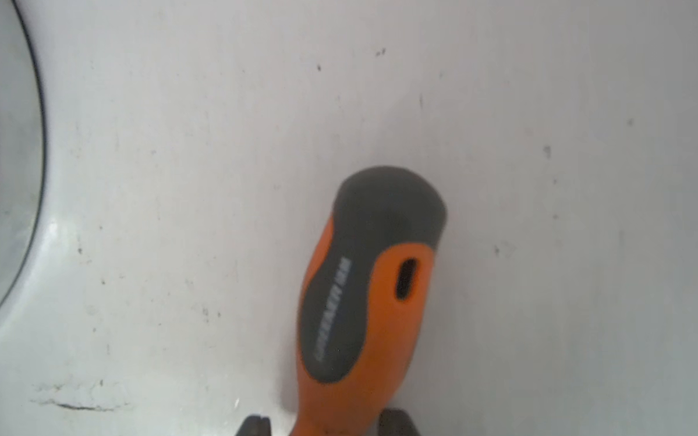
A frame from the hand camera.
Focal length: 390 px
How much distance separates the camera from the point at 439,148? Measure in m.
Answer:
Looks like 0.095m.
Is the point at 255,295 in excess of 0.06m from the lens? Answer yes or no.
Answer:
Yes.
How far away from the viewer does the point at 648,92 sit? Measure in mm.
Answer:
It's 88mm away.
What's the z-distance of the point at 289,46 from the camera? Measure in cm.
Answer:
Maybe 9.8cm.
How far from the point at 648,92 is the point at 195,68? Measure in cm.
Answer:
It comes to 10.6cm.
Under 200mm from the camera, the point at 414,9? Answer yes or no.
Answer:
Yes.
